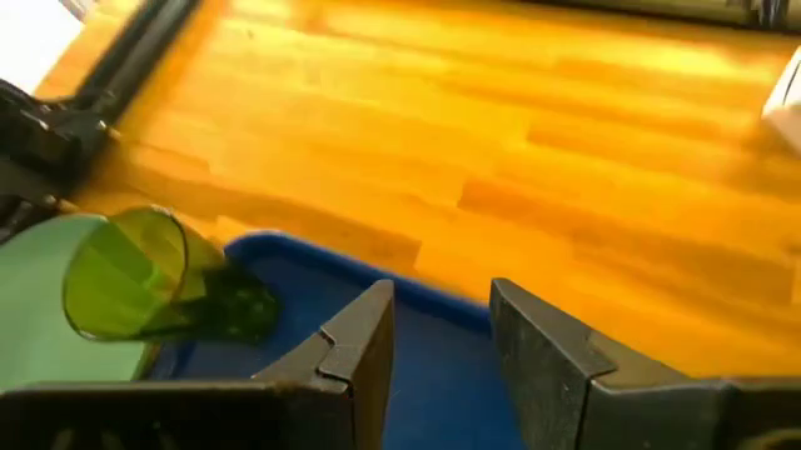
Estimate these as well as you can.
Operator: State whether the tray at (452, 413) appears left or right of the gripper.
Robot: Right
Operator: How far in front of the end effector tip, along its axis, is the tray (mm)?
Robot: 170 millimetres
